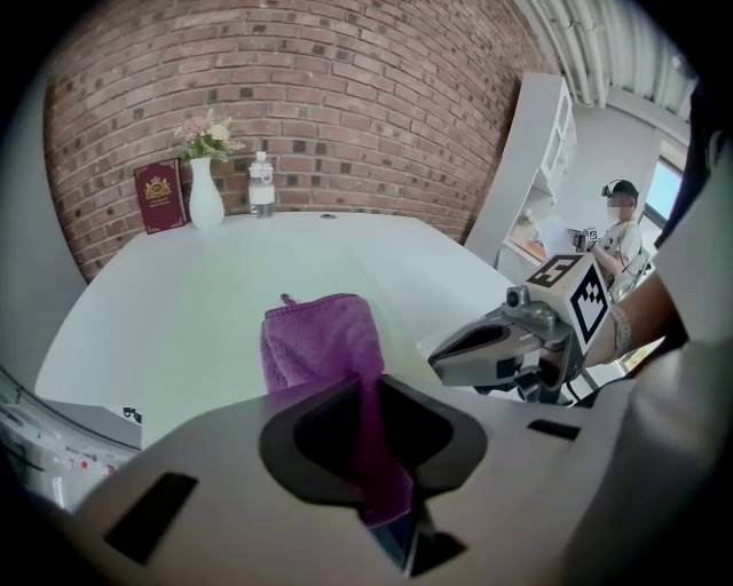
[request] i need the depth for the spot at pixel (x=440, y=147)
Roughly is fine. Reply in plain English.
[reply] The estimated depth of the spot at pixel (x=440, y=147) from the camera is 66 cm.
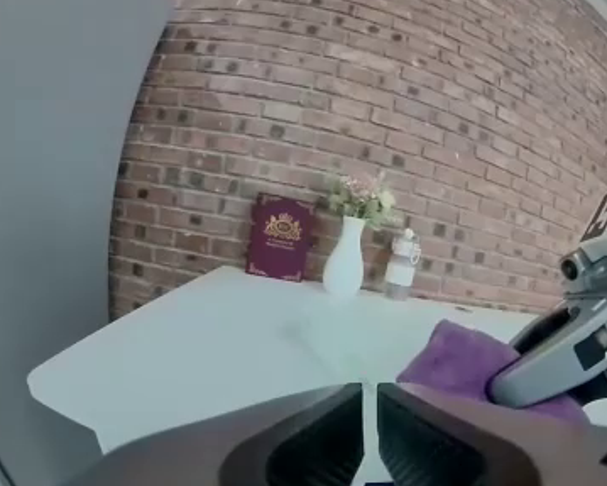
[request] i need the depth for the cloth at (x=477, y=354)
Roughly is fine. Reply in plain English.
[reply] The estimated depth of the cloth at (x=477, y=354) from the camera is 14 cm.
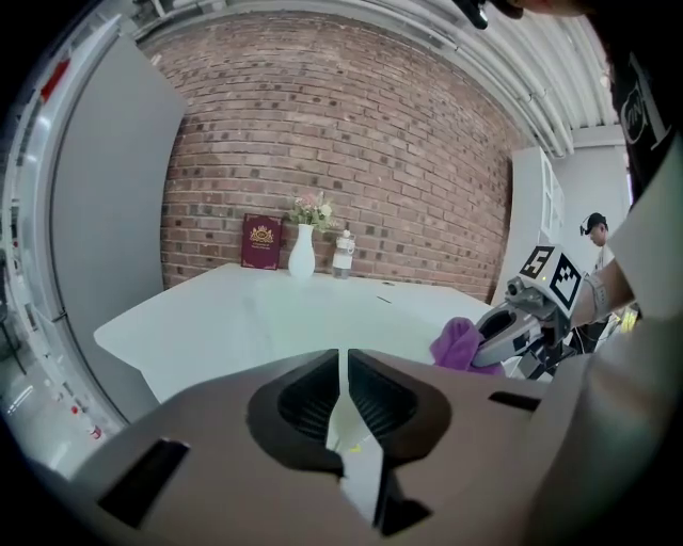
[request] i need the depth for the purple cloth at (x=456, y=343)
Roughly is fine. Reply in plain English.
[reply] The estimated depth of the purple cloth at (x=456, y=343) from the camera is 18 cm.
